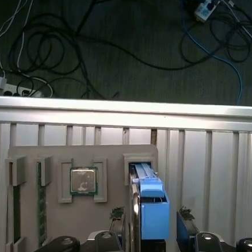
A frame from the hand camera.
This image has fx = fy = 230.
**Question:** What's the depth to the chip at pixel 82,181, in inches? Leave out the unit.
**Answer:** 11.8

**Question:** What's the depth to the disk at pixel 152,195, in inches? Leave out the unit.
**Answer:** 6.3

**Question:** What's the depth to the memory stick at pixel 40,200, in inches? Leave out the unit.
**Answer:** 11.5

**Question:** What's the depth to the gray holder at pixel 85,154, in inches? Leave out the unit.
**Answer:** 12.3

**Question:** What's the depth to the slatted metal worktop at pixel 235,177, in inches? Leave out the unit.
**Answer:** 12.7

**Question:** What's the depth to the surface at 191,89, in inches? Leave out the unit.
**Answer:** 45.7

